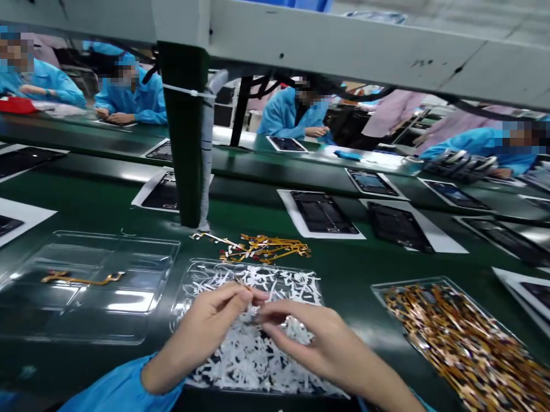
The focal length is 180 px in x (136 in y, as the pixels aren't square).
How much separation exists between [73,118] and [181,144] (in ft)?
4.08

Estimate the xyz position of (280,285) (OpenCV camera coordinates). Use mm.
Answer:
(9, 217, 377)

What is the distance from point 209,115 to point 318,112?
4.447ft

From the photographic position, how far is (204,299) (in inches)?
7.96

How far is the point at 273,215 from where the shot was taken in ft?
1.85

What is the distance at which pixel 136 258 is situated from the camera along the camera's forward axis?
1.052 ft

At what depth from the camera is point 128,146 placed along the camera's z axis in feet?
2.12

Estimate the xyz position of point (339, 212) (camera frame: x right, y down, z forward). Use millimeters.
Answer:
(214, 28, 689)

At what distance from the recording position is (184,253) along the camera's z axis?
36.4 cm

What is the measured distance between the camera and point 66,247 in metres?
0.29

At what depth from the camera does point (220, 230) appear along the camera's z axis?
449 mm

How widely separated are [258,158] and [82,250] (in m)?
0.87

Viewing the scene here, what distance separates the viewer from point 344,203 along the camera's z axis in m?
0.75

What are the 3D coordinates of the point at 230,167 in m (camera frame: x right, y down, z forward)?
(-0.260, -0.295, 0.989)

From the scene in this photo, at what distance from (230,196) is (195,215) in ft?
0.75

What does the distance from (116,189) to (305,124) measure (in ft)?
4.32

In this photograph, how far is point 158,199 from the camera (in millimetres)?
480
